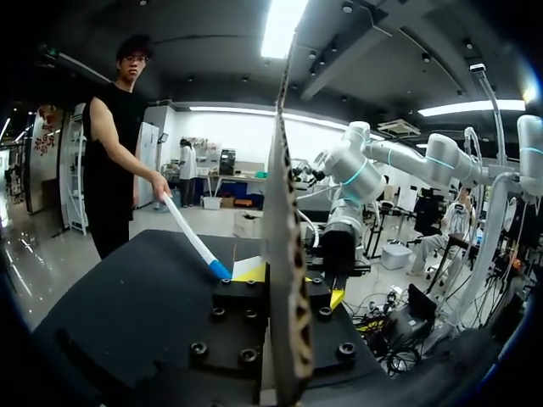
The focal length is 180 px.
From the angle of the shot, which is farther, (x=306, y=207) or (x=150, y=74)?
(x=150, y=74)

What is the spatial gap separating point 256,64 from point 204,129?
2.341 metres

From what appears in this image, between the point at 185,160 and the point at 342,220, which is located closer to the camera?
the point at 342,220

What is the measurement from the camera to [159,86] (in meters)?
3.384

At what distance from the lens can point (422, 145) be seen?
4486 mm

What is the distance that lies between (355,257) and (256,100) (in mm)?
4649

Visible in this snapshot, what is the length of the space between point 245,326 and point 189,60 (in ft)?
14.315

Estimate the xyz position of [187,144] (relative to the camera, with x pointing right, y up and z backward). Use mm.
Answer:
(-1971, 1251, -3648)

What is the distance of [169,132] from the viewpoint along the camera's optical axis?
4067 mm

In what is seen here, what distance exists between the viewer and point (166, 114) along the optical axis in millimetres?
3714

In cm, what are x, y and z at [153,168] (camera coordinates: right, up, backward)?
(-290.7, 75.1, -364.2)

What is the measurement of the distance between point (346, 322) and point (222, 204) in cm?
409.3

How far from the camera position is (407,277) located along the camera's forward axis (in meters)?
1.562

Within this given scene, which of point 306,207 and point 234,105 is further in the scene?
point 234,105

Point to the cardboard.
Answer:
(285,212)

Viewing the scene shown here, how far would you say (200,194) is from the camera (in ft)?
13.925

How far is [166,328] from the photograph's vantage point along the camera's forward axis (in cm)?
22.1

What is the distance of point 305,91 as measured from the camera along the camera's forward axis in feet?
12.200
